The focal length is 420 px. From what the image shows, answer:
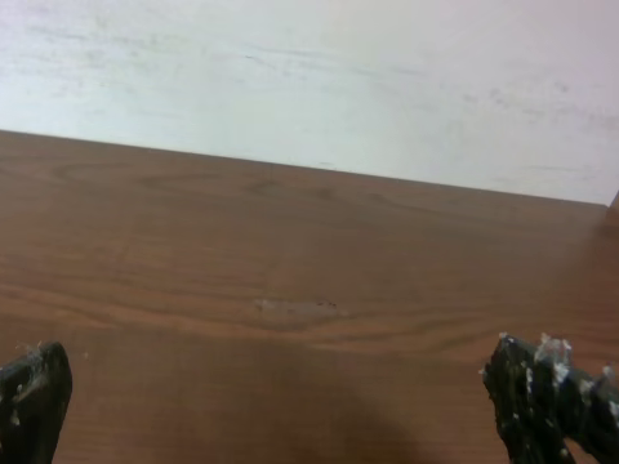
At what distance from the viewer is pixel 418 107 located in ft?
1.913

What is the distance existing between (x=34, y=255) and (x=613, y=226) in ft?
2.398

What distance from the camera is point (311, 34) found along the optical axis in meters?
0.523

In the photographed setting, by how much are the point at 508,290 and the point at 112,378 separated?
1.241 feet

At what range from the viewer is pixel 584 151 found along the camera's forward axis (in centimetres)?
64.0

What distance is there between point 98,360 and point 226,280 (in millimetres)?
128

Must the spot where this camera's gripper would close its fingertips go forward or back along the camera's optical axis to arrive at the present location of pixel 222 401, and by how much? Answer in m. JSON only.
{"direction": "forward", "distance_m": 0.176}

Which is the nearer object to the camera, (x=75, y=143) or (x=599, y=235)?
(x=75, y=143)

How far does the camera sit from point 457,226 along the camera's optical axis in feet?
1.790

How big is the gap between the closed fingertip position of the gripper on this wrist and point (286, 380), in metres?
0.212

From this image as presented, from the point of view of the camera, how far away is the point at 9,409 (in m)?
0.069

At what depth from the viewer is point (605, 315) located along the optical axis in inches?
17.24

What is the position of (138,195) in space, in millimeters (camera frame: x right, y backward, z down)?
(-199, -470, -43)

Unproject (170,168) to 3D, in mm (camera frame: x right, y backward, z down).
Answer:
(-185, -542, -85)

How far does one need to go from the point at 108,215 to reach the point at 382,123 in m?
0.377

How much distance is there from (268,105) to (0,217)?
34.4cm

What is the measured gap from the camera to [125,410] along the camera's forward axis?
250 mm

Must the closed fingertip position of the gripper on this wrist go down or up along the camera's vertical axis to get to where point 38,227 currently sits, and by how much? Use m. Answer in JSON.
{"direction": "up", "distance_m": 0.039}

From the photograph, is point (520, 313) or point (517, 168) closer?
point (520, 313)

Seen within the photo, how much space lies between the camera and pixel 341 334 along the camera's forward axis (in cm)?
34.4

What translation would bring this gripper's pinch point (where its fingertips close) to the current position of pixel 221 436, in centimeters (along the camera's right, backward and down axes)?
(-4.5, -15.5, 9.0)

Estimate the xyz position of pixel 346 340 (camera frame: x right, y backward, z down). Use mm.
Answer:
(29, -339, 87)

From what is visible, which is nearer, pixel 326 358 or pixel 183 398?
pixel 183 398

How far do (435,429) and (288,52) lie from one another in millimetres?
450

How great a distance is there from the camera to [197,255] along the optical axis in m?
0.395

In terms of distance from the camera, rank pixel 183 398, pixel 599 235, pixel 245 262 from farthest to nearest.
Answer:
pixel 599 235
pixel 245 262
pixel 183 398

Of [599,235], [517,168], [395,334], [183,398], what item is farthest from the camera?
[517,168]
